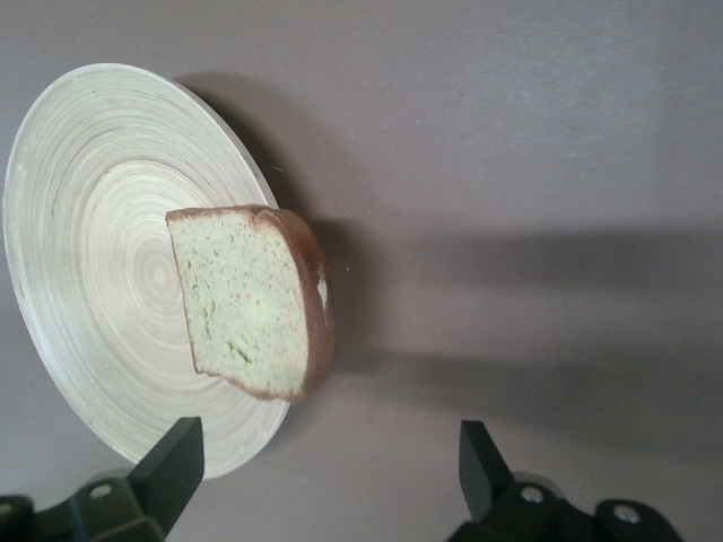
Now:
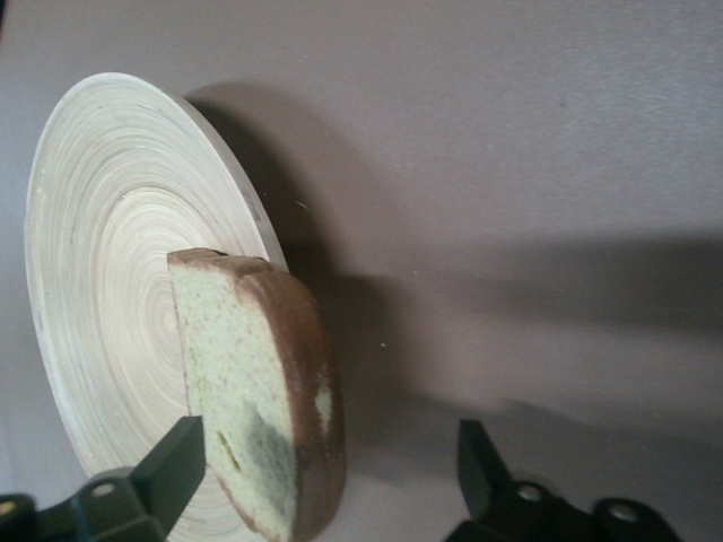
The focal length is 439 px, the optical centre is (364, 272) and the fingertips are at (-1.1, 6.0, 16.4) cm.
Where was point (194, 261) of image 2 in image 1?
[204, 211]
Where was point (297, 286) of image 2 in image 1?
[297, 216]
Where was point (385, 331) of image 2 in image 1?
[349, 258]
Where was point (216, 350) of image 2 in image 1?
[228, 275]
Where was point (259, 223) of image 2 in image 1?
[258, 179]
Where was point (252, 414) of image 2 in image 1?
[266, 311]
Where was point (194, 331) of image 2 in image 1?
[201, 268]
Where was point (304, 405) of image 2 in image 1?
[311, 290]
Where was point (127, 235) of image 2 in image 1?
[112, 204]
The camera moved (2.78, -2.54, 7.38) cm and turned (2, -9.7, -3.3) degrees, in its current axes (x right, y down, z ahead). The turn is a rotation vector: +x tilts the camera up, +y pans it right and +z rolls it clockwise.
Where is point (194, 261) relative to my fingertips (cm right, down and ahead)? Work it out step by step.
Match in image 1: (204, 211)
Lens distortion: small
Corrected for the turn = (204, 211) rotated by (-2, 9.7, 3.3) degrees = (288, 222)
Disparity in x = 288 − 194 = 94 px
Pixels from centre = 288 − 364 = -76 px
Depth = (focal length × move right − pixels from centre × move ahead) / disparity = (439 × 2.78 − (-76) × 7.38) / 94 = (1220.42 − (-560.88)) / 94 = 1781.3 / 94 = 18.9 cm
Right of the camera = (x − centre x) × depth / focal length = (194 − 364) × 18.9 / 439 = -7.3 cm
Down from the camera = (y − centre y) × depth / focal length = (261 − 272) × 18.9 / 439 = -0.5 cm
Offset = (right, down, depth) − fingertips = (-7.3, -0.5, 18.9) − (-1.1, 6.0, 16.4) = (-6.2, -6.5, 2.5) cm
Between the fingers? no
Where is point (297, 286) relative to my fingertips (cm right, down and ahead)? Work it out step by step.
Match in image 1: (297, 216)
Lens distortion: small
Corrected for the turn = (297, 216) rotated by (-2, 9.7, 3.3) degrees = (375, 230)
Disparity in x = 375 − 297 = 78 px
Pixels from centre = 375 − 364 = 11 px
Depth = (focal length × move right − pixels from centre × move ahead) / disparity = (439 × 2.78 − 11 × 7.38) / 78 = (1220.42 − 81.18) / 78 = 1139.24 / 78 = 14.6 cm
Right of the camera = (x − centre x) × depth / focal length = (297 − 364) × 14.6 / 439 = -2.2 cm
Down from the camera = (y − centre y) × depth / focal length = (286 − 272) × 14.6 / 439 = 0.5 cm
Offset = (right, down, depth) − fingertips = (-2.2, 0.5, 14.6) − (-1.1, 6.0, 16.4) = (-1.1, -5.5, -1.8) cm
Between the fingers? no
